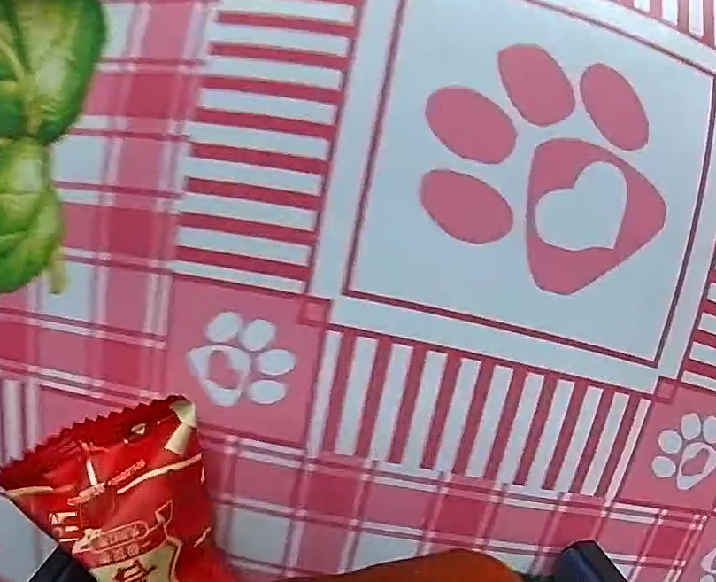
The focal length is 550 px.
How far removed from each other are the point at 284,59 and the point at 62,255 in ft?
0.176

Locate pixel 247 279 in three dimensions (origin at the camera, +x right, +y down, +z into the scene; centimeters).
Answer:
(-1.9, -0.2, 9.4)

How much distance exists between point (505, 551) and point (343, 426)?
4.6cm

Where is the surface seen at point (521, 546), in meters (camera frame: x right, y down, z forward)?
(0.036, 0.053, 0.103)

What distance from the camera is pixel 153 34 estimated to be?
86mm

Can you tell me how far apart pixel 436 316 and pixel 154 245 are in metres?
0.051

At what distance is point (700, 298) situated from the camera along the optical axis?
3.75 inches

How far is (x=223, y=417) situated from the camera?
9.7 cm

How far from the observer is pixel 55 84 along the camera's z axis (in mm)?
87

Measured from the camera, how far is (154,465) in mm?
86

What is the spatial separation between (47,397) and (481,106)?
98mm

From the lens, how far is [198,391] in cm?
9.6

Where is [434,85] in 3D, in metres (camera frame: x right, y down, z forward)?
(0.013, -0.035, 0.087)

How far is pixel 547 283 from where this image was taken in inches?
3.71

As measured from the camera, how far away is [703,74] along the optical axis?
88 millimetres

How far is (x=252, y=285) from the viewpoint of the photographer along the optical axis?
94 millimetres

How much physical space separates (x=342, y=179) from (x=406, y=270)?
1.9 cm

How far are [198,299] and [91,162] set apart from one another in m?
0.033
